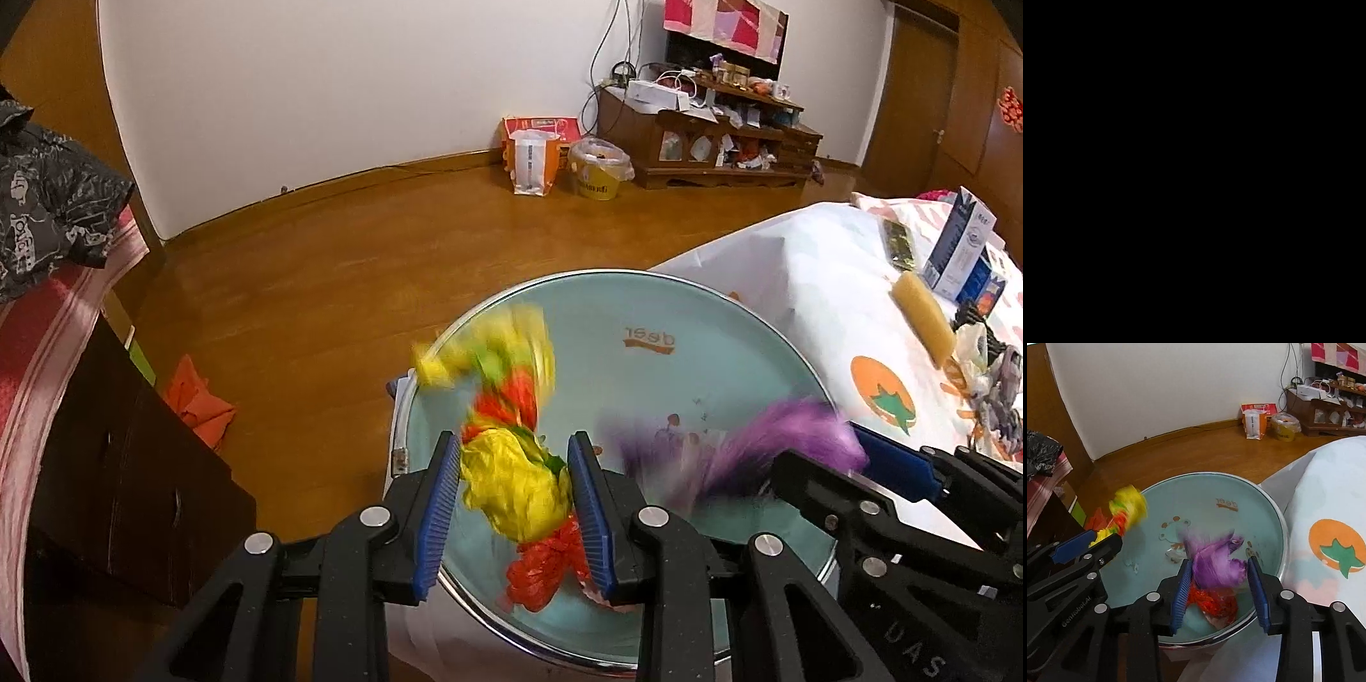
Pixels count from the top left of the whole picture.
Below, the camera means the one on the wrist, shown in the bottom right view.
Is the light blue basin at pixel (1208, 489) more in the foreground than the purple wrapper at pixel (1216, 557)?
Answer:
No
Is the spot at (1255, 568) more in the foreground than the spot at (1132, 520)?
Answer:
Yes
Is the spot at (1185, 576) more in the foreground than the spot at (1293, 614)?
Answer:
No
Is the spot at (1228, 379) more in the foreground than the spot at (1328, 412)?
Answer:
No
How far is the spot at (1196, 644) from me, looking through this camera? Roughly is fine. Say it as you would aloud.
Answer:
One hundred four millimetres
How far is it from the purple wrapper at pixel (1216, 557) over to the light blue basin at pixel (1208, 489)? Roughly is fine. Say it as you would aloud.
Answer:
One hundred sixty-eight millimetres
